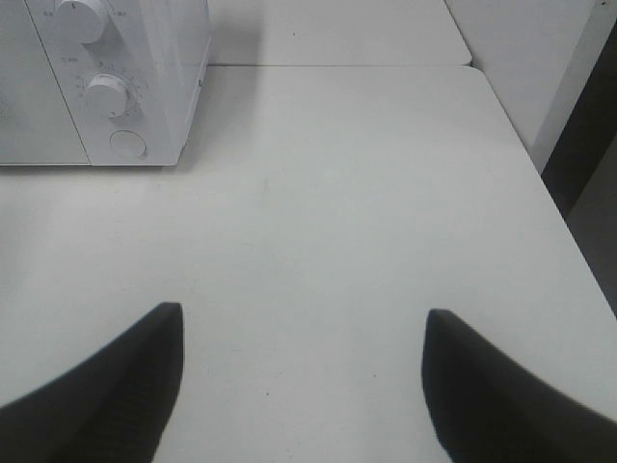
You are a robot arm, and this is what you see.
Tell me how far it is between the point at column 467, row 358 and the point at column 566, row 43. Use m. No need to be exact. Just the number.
0.50
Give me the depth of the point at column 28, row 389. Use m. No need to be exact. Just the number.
0.37
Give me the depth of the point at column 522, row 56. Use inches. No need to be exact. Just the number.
23
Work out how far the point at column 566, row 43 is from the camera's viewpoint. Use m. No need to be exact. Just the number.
0.50
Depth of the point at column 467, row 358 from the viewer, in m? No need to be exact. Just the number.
0.10
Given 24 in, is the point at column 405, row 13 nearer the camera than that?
no
